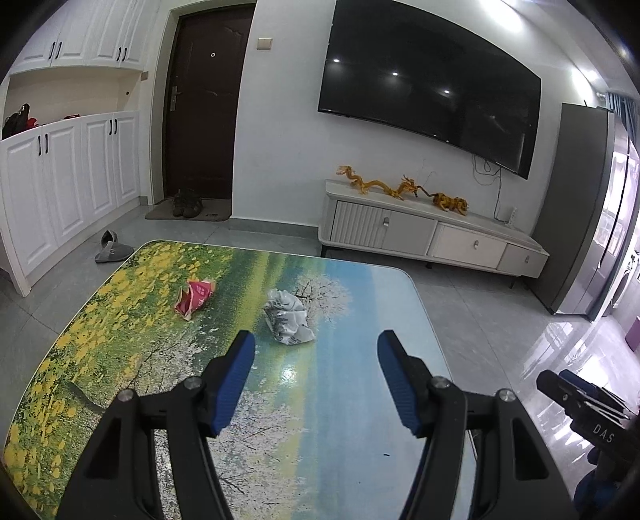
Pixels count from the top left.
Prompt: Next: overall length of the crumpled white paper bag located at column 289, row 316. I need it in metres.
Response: close to 0.08m

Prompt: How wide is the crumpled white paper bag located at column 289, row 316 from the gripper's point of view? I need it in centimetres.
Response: Roughly 5cm.

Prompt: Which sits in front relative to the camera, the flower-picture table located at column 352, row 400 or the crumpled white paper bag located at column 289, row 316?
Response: The flower-picture table is the nearer one.

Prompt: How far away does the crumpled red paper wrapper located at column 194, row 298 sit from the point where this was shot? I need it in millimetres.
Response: The camera is 310mm from the crumpled red paper wrapper located at column 194, row 298.

